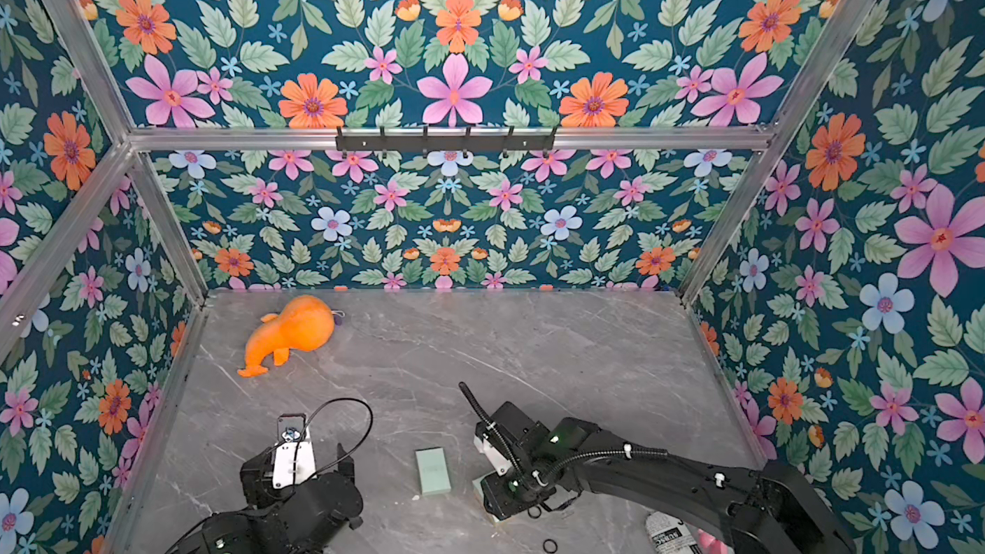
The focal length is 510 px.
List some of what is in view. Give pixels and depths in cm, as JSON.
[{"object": "orange plush toy", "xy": [305, 324], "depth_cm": 108.2}, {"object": "left mint green box", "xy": [431, 466], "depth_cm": 92.0}]
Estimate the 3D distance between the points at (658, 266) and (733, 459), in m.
0.472
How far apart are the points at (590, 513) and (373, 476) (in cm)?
39.0
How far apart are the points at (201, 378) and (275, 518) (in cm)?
64.6
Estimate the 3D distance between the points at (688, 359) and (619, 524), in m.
0.428
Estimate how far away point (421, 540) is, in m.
0.866
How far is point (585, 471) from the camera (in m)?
0.587
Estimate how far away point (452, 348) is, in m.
1.125
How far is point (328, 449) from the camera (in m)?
0.974
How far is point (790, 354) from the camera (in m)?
0.945
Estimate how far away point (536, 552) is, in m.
0.854
